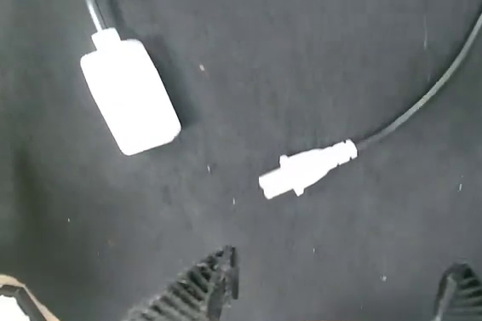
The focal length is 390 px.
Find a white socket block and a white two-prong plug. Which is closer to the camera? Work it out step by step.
White socket block: at (129, 95), depth: about 18.5 cm
White two-prong plug: at (306, 168), depth: about 21.2 cm
Compare the depths: 18.5 < 21.2
Answer: white socket block
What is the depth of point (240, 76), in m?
0.197
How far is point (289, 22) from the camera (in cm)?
18.5
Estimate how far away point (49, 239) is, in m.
0.242
